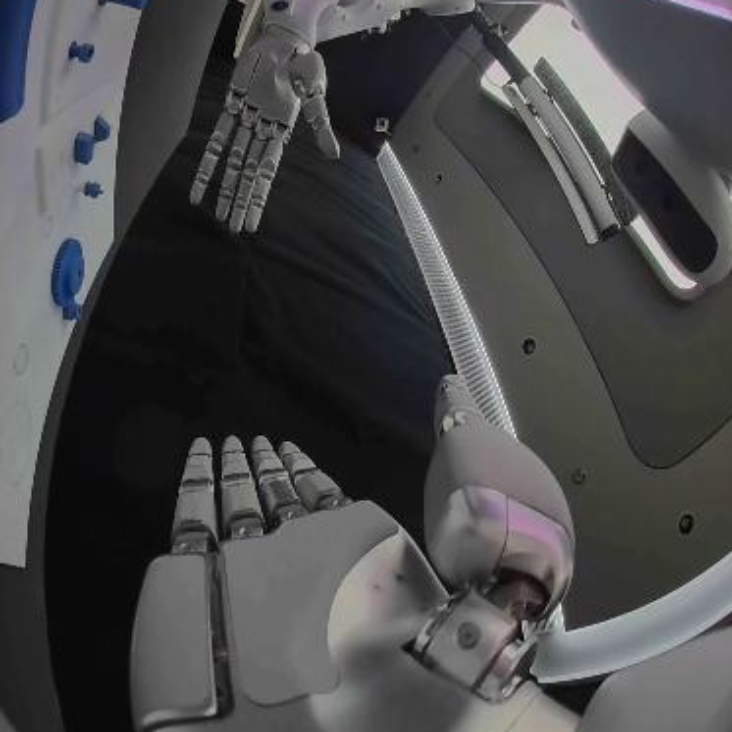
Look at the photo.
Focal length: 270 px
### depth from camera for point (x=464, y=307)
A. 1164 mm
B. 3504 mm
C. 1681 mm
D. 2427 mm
C

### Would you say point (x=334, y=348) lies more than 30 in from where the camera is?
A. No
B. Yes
B

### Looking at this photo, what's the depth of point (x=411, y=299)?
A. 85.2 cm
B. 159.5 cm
B

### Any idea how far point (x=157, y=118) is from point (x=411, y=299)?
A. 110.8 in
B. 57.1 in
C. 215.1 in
B

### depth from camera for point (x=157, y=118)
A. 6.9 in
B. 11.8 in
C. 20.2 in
B

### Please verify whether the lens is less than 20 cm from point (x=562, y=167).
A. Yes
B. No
B

